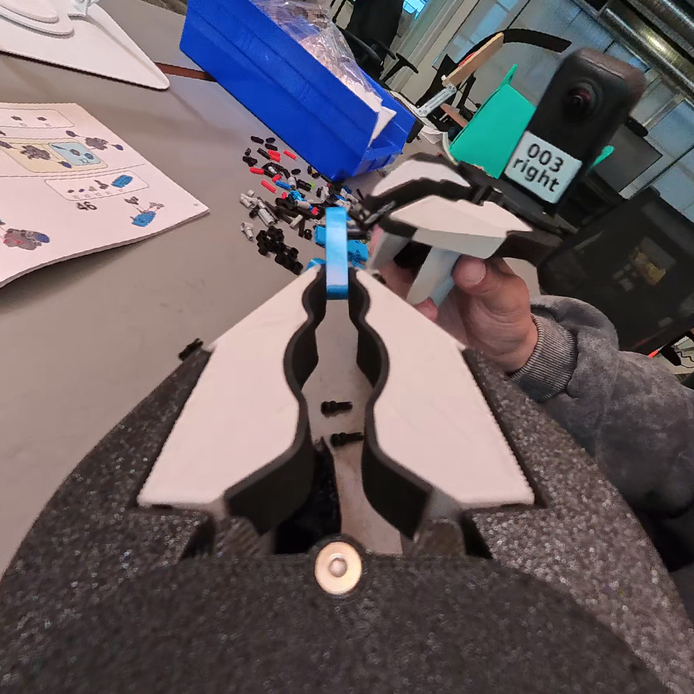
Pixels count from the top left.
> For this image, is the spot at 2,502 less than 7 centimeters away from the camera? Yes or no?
No.
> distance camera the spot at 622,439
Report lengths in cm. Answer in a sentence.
Seen from the camera, the spot at 622,439 lies at a depth of 34.1 centimeters.
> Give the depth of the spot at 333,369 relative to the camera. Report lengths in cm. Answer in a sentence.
The depth of the spot at 333,369 is 28.3 centimeters.
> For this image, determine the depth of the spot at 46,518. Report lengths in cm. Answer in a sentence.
From where the picture was taken, the spot at 46,518 is about 6.4 centimeters away.
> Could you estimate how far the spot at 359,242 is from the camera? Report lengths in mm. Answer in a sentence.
Seen from the camera, the spot at 359,242 lies at a depth of 408 millimeters.
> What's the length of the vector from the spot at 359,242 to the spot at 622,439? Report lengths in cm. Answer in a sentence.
The distance from the spot at 359,242 to the spot at 622,439 is 29.0 centimeters.
